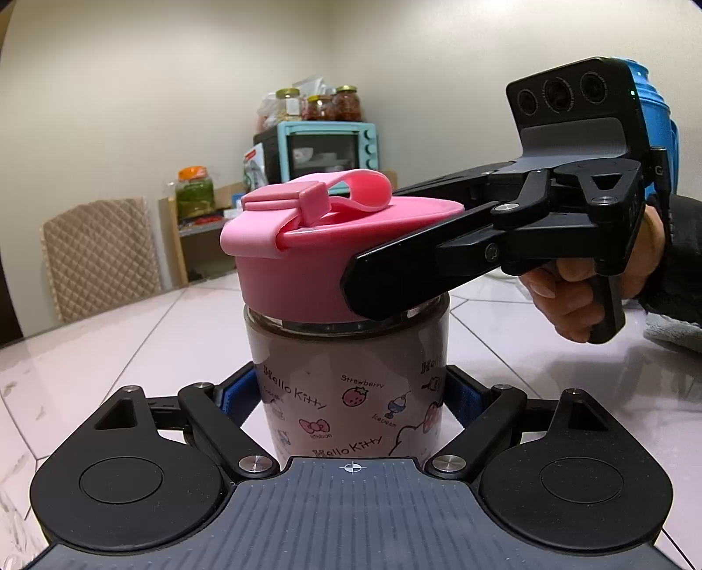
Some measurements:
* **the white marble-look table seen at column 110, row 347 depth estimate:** 311 millimetres
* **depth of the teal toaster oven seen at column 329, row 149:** 1172 millimetres
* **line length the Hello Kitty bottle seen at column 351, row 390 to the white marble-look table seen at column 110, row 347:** 361 millimetres
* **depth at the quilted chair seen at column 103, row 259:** 852 millimetres
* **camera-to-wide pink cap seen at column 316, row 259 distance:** 87 millimetres
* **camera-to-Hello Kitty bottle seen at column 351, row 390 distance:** 97 millimetres
